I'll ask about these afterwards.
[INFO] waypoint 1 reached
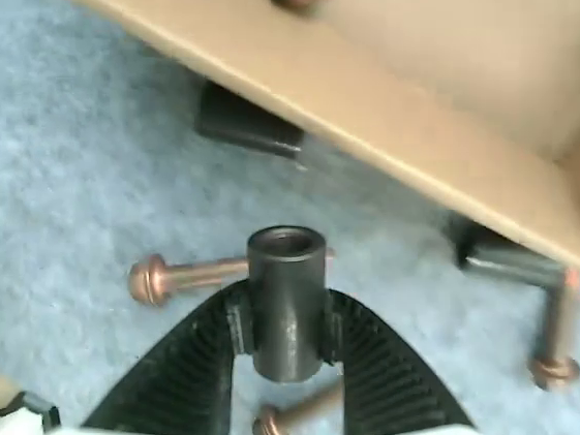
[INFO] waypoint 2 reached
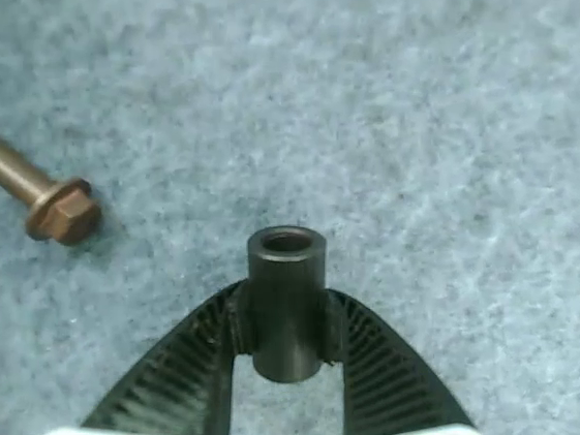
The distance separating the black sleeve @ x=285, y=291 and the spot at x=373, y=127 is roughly 5 centimetres.
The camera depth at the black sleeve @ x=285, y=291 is 11 centimetres.
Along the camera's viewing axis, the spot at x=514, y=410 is 14 centimetres out.
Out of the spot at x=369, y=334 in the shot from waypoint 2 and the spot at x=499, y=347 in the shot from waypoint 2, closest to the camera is the spot at x=369, y=334 in the shot from waypoint 2.
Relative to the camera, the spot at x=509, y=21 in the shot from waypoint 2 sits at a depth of 12 centimetres.
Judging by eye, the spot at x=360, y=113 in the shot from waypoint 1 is 11 centimetres from the camera.
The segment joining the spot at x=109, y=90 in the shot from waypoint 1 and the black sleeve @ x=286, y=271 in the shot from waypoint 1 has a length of 10 centimetres.
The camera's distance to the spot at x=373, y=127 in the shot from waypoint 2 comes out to 13 centimetres.
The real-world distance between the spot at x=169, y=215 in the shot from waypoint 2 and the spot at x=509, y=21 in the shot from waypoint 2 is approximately 11 centimetres.
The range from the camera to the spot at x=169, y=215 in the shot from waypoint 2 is 14 centimetres.
